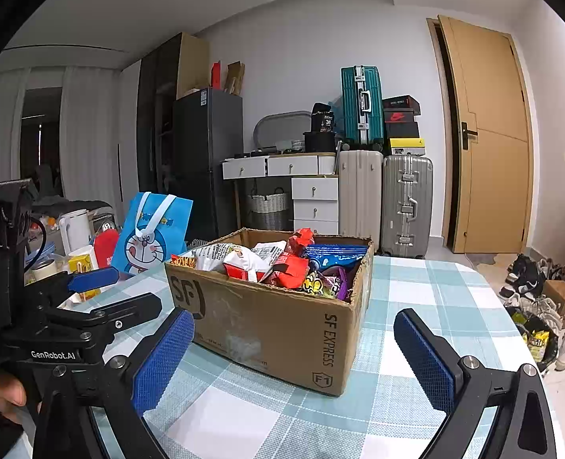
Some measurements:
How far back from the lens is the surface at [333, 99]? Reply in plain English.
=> It's 6.9 ft away.
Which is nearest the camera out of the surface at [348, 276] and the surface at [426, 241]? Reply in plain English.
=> Pretty sure it's the surface at [348, 276].
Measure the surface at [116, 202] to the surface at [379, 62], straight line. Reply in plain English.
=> My estimate is 12.8 ft.
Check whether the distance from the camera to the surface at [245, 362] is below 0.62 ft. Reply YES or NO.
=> NO
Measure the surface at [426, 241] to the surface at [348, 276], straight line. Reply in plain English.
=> Estimated: 5.6 ft.
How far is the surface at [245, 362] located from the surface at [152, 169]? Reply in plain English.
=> I get 10.3 ft.
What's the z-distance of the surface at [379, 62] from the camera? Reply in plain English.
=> I'd say 6.0 ft.
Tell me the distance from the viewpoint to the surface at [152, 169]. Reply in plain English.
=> Depth: 9.0 ft.
